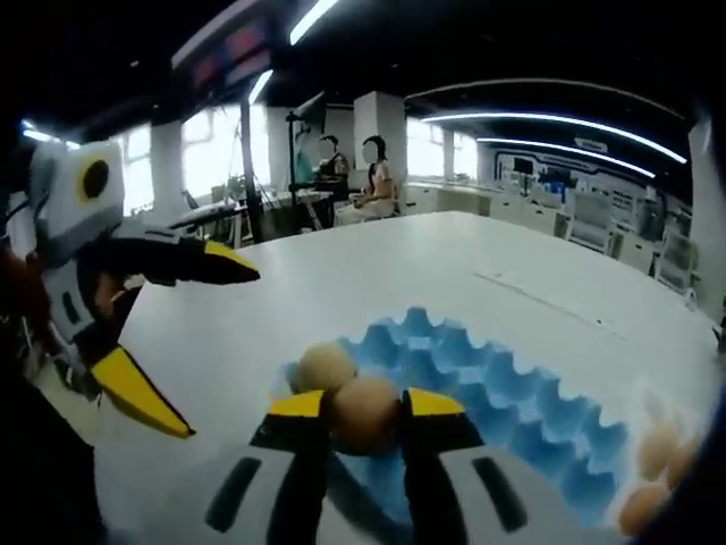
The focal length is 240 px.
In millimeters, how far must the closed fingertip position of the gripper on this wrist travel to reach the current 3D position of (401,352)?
54

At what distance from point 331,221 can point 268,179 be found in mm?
2549

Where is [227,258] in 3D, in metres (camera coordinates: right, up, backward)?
(-0.098, 0.016, -0.148)

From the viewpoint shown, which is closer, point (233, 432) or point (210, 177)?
point (233, 432)

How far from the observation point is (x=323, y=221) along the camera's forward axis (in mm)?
2183

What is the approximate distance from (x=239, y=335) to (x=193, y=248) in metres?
0.135

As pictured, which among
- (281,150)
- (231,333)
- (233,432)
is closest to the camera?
(233,432)

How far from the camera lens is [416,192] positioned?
3.143 m

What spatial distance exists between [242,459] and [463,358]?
175mm

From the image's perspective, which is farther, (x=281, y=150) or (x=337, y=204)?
(x=281, y=150)

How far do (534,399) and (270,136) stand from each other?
190.12 inches

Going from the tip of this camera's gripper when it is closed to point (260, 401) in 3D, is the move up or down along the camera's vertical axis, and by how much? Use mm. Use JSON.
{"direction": "down", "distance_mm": 42}

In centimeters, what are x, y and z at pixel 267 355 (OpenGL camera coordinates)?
(-9.7, -7.3, -21.1)

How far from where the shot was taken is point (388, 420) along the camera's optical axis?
0.099 m

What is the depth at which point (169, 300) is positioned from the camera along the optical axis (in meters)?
0.306

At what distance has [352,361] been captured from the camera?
5.76 inches

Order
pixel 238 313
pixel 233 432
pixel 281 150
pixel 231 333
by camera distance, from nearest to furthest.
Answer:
pixel 233 432
pixel 231 333
pixel 238 313
pixel 281 150

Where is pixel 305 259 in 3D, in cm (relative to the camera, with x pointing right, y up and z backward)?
(-11.8, 4.2, -45.4)

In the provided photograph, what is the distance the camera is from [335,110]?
3.926 m

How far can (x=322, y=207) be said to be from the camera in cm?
212.1

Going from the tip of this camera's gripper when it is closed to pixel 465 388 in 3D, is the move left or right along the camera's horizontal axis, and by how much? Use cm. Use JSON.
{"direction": "right", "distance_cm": 5.2}

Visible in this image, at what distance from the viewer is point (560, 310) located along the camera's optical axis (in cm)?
25.8

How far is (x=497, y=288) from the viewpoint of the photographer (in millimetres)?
327

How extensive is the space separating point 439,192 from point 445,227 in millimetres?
2475

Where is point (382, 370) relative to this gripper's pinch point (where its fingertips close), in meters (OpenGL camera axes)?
(0.001, -0.010, -0.037)

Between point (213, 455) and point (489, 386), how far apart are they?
20.1cm

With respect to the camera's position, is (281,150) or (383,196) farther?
(281,150)
